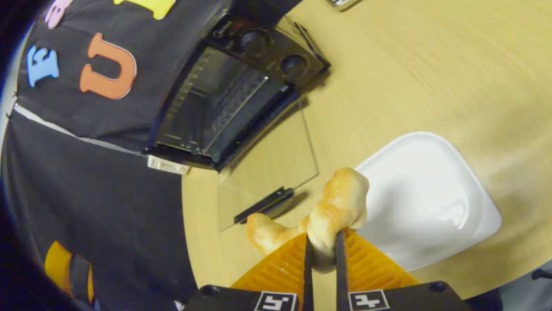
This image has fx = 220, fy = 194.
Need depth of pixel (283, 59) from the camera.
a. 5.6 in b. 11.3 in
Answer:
b.
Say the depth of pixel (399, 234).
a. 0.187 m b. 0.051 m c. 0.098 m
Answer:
a.
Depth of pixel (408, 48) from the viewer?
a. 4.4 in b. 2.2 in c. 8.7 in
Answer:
c.
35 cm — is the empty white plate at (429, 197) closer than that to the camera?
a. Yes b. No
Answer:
a.
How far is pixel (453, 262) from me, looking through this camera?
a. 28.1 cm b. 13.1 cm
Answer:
b.
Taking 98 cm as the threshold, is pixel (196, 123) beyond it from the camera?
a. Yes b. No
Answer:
b.
